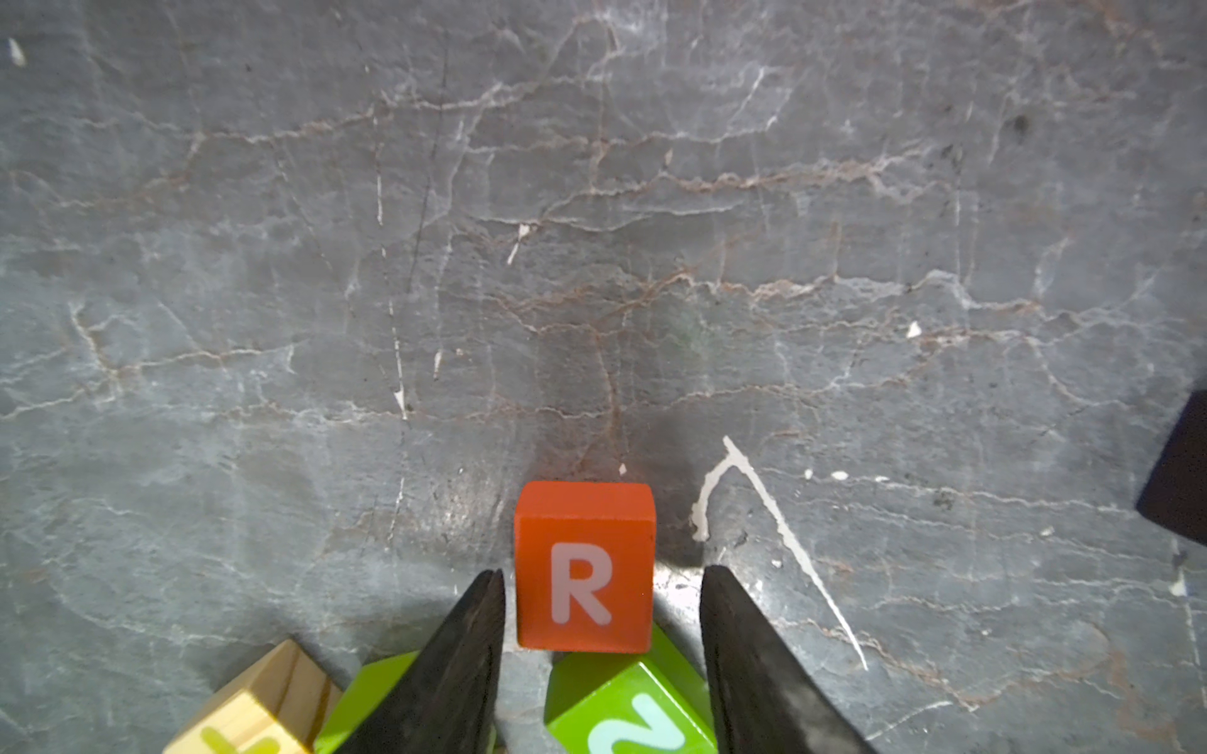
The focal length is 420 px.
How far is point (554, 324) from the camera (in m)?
0.094
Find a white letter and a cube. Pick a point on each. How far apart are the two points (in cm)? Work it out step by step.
White letter: pixel (567, 551), depth ~ 8.5 cm
Cube: pixel (613, 697), depth ~ 9.2 cm
Difference across the image ~ 3.4 cm
Depth difference = 9.2 - 8.5 = 0.7 cm
Distance = sqrt(difference across the image**2 + depth difference**2) = sqrt(3.4**2 + 0.7**2) = 3.5 cm
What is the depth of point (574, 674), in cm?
9.9
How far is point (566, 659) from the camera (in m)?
0.104
